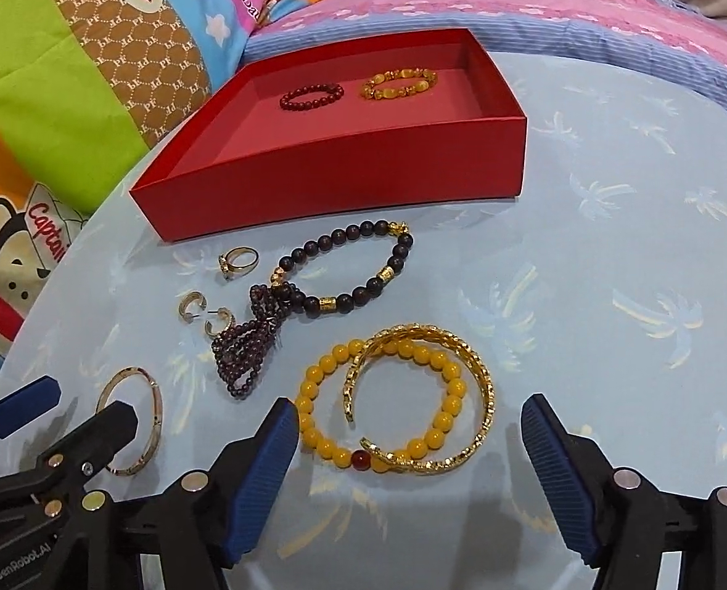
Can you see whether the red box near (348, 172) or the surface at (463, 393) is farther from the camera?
The red box near (348, 172).
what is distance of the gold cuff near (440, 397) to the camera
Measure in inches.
About 5.6 in.
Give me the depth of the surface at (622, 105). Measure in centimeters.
About 25.5 cm.
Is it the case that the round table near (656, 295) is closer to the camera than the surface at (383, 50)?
Yes.
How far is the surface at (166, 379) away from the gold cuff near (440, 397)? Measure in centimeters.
About 13.9 cm.
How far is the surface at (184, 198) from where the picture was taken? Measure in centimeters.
About 21.3 cm.
